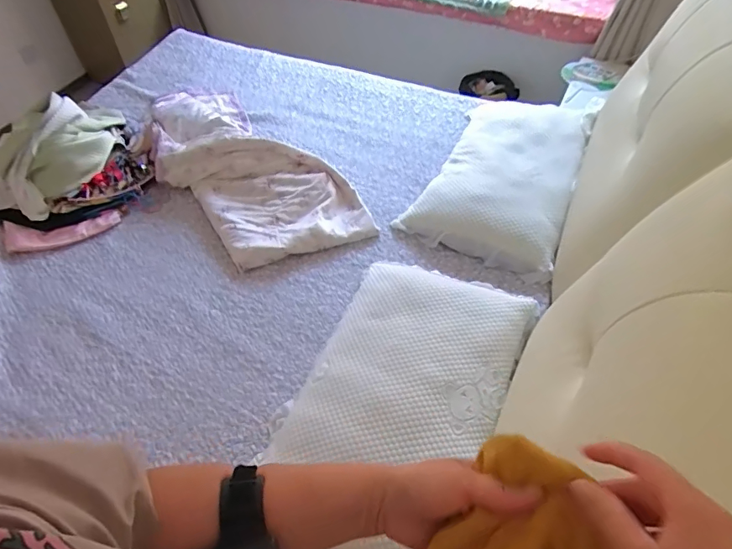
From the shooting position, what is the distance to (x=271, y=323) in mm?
1236

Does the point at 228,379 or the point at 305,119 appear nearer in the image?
the point at 228,379

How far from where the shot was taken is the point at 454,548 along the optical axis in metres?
0.386

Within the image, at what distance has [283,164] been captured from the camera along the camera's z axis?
146.2cm

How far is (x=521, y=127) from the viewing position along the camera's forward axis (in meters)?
1.512

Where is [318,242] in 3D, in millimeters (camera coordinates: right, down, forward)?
(-139, -94, 1372)

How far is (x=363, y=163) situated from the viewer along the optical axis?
62.90 inches

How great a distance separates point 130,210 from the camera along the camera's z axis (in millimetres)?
1444

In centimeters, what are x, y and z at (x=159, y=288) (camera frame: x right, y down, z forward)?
(-58.7, 3.9, 129.8)

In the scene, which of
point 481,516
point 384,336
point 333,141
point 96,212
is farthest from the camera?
point 333,141

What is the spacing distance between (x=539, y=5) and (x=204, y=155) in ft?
5.072

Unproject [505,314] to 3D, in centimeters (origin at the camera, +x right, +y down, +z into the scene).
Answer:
(32.4, 9.3, 114.3)

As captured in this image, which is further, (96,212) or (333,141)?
(333,141)

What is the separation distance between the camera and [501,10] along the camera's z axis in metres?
2.054

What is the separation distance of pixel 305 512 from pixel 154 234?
1218 mm

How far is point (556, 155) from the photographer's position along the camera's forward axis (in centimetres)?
143.2

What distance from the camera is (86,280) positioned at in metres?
1.286

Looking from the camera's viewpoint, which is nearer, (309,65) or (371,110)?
(371,110)

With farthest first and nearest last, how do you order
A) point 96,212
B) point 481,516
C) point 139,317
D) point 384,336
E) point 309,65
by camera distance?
point 309,65 → point 96,212 → point 139,317 → point 384,336 → point 481,516

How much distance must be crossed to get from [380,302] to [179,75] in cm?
140.3

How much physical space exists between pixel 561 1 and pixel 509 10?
0.643ft

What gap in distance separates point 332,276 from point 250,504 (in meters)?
0.961

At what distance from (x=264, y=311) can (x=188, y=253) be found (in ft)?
1.053
